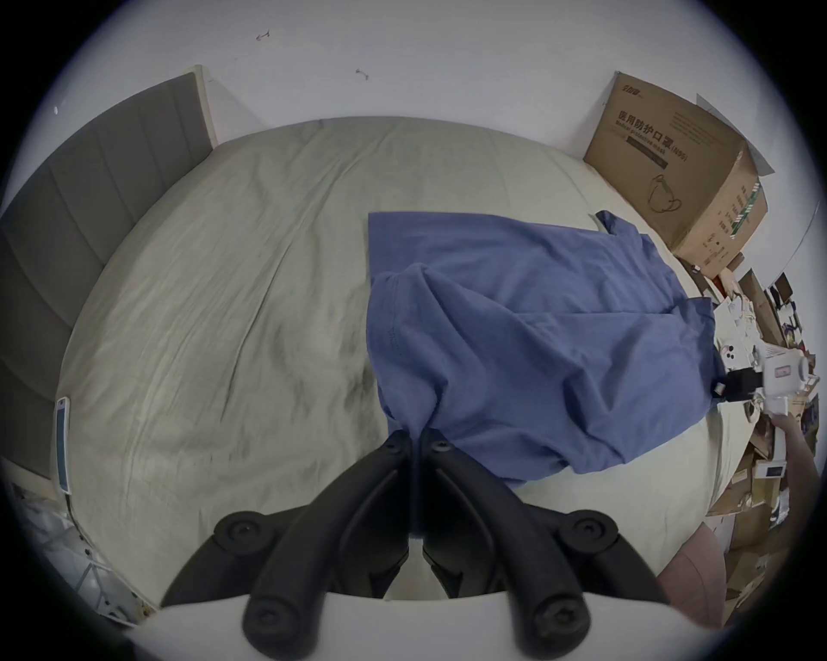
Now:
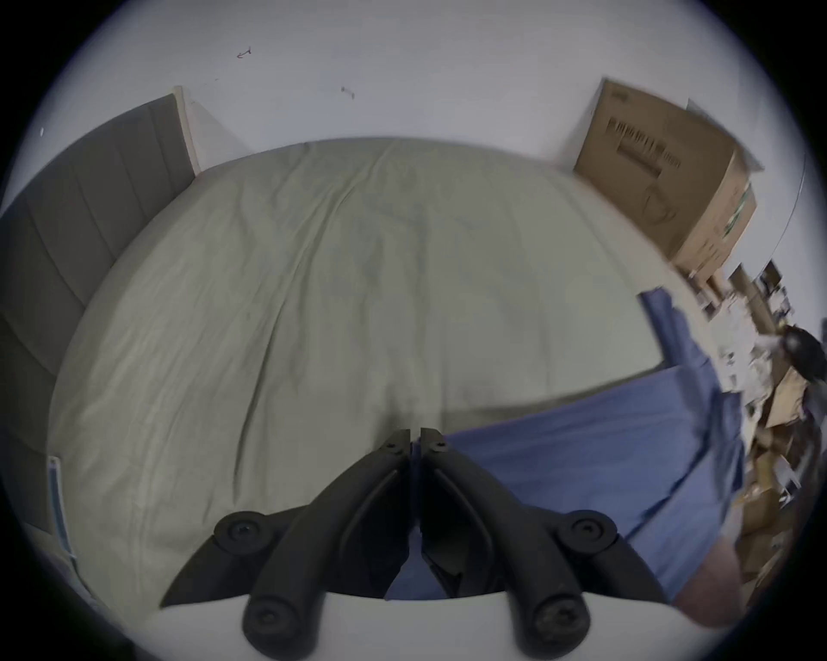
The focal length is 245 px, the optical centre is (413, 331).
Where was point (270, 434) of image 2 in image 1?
[265, 347]
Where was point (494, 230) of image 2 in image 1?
[486, 200]
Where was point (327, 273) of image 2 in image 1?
[329, 225]
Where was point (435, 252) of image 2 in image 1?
[426, 213]
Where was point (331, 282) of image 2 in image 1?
[332, 232]
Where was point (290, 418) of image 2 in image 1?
[283, 333]
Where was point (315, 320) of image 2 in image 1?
[315, 260]
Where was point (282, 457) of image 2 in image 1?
[272, 365]
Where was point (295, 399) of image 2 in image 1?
[290, 319]
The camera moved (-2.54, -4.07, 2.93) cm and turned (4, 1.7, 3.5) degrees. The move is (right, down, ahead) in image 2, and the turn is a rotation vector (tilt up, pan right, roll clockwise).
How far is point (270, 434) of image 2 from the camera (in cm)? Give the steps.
Same point in image 1: (265, 347)
Lens distortion: too large to triangulate
Depth ~ 14.6 cm
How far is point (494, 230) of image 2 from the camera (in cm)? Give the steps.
Same point in image 1: (486, 200)
Lens distortion: too large to triangulate
Depth ~ 31.8 cm
